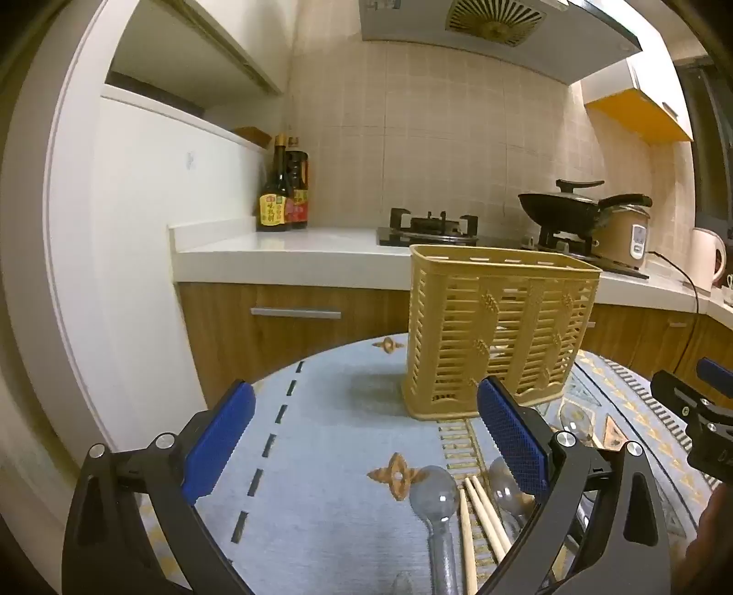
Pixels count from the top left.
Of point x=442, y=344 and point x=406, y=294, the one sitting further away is point x=406, y=294.
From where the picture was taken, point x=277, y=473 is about 17.9 centimetres away.
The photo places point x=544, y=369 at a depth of 23.0 centimetres.
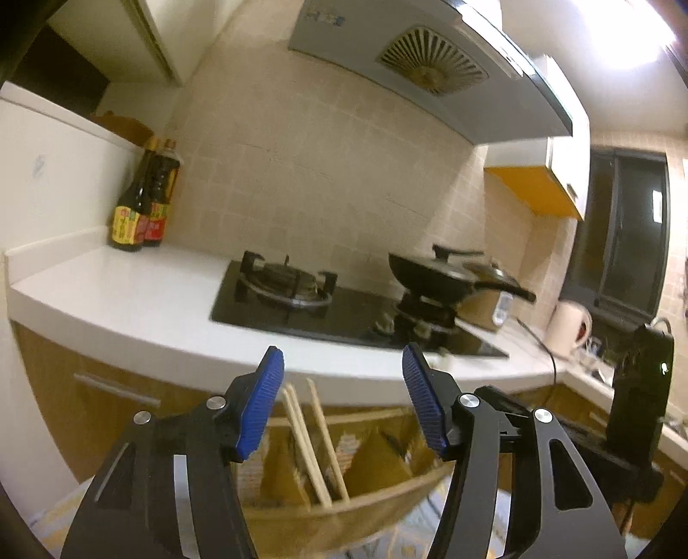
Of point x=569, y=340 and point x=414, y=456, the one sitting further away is point x=569, y=340.
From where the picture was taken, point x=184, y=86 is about 54.9 centimetres away.
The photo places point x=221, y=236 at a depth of 76.2 centimetres.
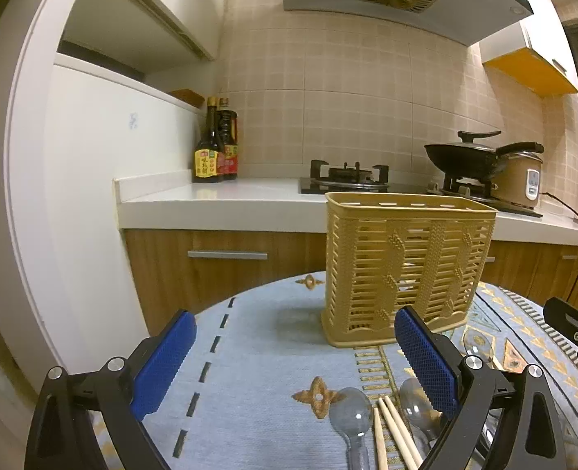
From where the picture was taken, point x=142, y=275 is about 45.4 centimetres away.
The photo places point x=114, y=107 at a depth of 34.7 centimetres.
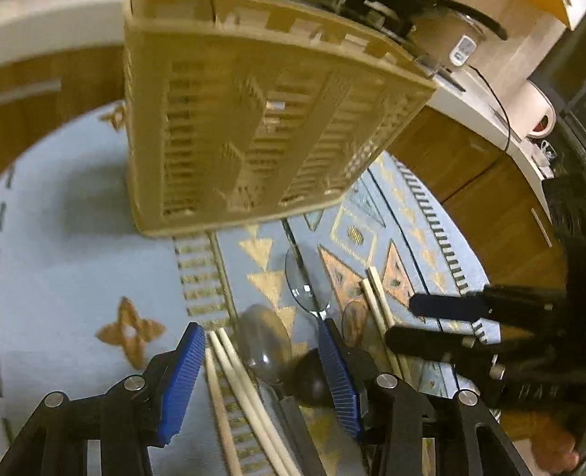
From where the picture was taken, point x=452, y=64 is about 74.4 centimetres away.
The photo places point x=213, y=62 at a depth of 8.9 centimetres.
